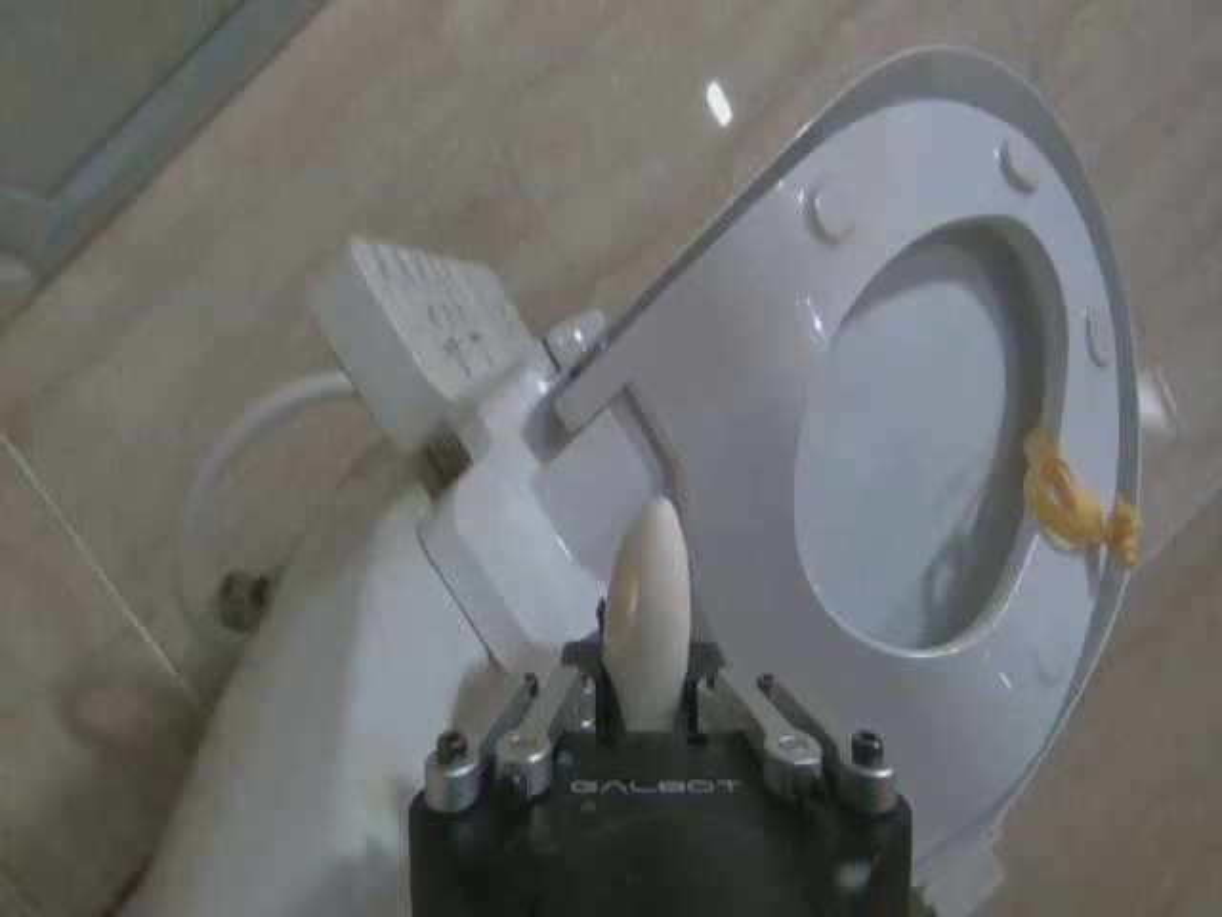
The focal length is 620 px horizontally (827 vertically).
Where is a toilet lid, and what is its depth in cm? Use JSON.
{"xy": [927, 304], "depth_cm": 50.2}
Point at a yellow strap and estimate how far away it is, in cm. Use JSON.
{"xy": [1062, 505], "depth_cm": 46.8}
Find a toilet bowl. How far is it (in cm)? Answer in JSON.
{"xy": [850, 577], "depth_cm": 48.4}
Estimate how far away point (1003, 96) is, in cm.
50.0
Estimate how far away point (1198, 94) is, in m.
0.795
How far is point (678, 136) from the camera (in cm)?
67.5
